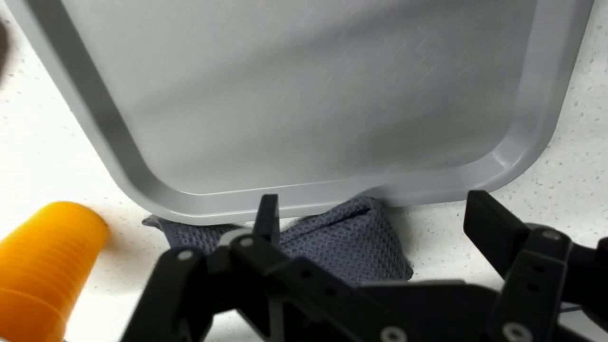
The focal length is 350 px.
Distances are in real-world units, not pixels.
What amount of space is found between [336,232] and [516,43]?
0.164m

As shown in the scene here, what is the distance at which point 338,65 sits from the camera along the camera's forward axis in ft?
0.712

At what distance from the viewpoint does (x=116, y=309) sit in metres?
0.384

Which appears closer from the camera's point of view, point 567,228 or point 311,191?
point 311,191

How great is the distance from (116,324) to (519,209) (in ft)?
1.439

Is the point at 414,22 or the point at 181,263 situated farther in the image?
the point at 414,22

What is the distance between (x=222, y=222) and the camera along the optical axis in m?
0.278

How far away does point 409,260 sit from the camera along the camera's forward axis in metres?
0.325

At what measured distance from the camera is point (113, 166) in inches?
9.77

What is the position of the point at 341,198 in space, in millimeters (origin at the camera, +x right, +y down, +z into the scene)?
(27, 24, 267)

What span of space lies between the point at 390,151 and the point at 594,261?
6.03 inches

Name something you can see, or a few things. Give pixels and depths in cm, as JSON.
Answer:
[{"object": "cloth", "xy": [349, 242], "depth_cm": 24.5}]

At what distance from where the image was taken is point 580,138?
24.7cm

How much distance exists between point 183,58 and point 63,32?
6.7 cm

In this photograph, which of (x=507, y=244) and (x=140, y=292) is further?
(x=140, y=292)

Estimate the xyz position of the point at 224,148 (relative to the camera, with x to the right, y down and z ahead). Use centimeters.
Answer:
(-6.1, -1.4, 25.5)

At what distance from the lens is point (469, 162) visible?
0.845 ft

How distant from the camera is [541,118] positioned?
22.1 cm
